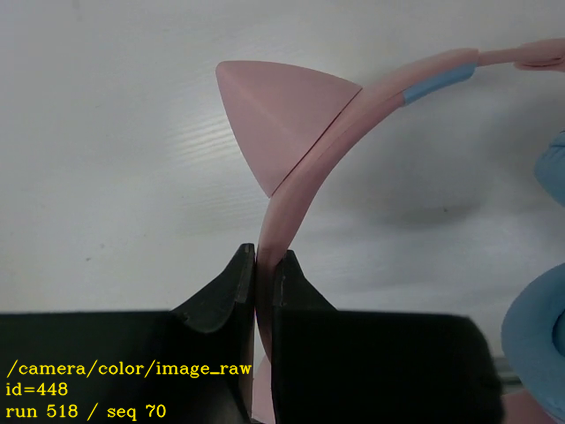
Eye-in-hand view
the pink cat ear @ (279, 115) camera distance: 117 millimeters
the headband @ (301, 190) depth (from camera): 117 millimeters
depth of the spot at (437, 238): 284 millimeters
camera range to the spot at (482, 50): 242 millimeters
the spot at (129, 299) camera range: 360 millimeters
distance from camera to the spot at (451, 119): 257 millimeters
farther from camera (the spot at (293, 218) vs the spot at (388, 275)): the spot at (388, 275)
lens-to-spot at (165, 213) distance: 324 millimeters
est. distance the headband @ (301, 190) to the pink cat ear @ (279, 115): 26 millimeters
